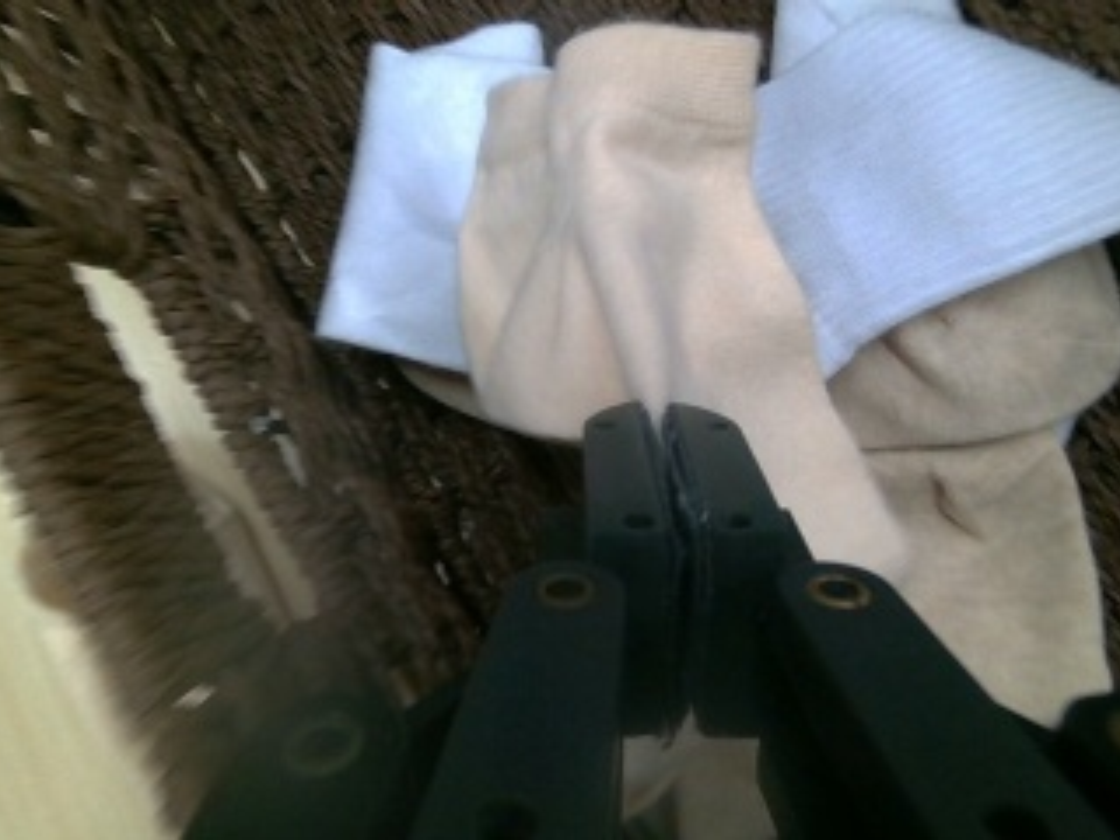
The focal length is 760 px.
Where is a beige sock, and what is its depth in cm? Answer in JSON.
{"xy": [631, 295], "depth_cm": 12.8}
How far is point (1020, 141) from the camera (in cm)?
14.7
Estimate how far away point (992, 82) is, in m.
0.152
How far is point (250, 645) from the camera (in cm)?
11.0
